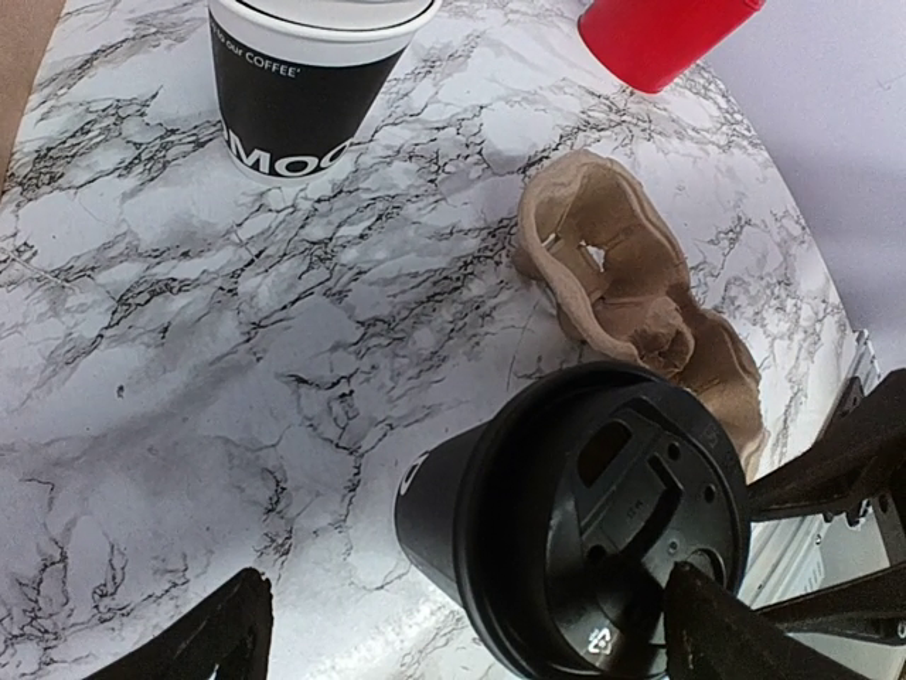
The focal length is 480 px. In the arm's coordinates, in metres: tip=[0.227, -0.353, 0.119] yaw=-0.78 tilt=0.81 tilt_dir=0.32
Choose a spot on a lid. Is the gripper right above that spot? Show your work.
Lid: at (605, 480)
Where the gripper would land: (466, 598)
Offset right in the image: about 0.025 m
Offset up in the image: about 0.025 m
Image right, in the arm's axes = (cos(yaw), sin(yaw)) = (cos(-0.78), sin(-0.78)) = (0.711, -0.703)
Image up, in the arm's axes = (-sin(yaw), cos(yaw)) = (0.703, 0.711)
Move = offset right * image right + offset up * image up = 0.025 * (0.711, -0.703) + 0.025 * (0.703, 0.711) = (0.035, 0.000) m
Goal = tip + move = (0.227, -0.353) + (0.035, 0.000) = (0.262, -0.353) m
Length of the move = sqrt(0.035^2 + 0.000^2) = 0.035 m
Lined up (within 0.02 m)? 0.035 >= 0.02, so no
